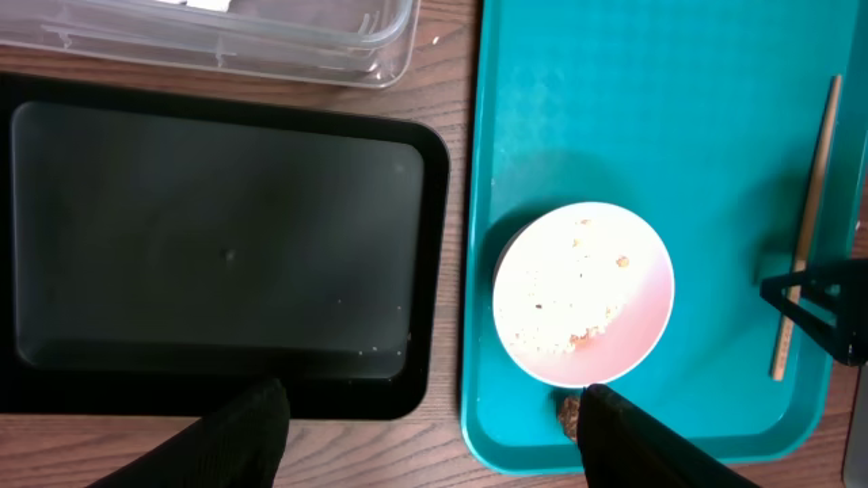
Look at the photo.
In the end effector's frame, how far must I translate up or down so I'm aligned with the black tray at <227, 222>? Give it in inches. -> The up/down move of the end effector in its own frame that lines it up with the black tray at <227, 222> is 1.5 inches down.
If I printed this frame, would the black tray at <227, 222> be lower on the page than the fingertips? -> No.
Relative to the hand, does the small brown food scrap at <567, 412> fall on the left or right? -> For the small brown food scrap at <567, 412>, it's right.
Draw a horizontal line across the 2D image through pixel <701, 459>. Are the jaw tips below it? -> No.
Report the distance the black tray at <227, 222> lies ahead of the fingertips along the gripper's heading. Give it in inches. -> Still 7.4 inches.
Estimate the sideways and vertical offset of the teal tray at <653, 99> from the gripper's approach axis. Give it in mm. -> To line the gripper up with the teal tray at <653, 99> in its own frame, it should move 155 millimetres right and 28 millimetres up.
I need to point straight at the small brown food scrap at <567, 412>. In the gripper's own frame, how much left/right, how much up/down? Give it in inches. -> To line the gripper up with the small brown food scrap at <567, 412> in its own frame, it should move 3.8 inches right and 7.1 inches down.
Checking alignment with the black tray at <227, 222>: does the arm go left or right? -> Looks like left.
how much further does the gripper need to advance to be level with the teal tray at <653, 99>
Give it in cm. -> 25.7 centimetres ahead.
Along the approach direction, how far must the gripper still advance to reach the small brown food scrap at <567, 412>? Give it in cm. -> About 16.4 centimetres, forward only.
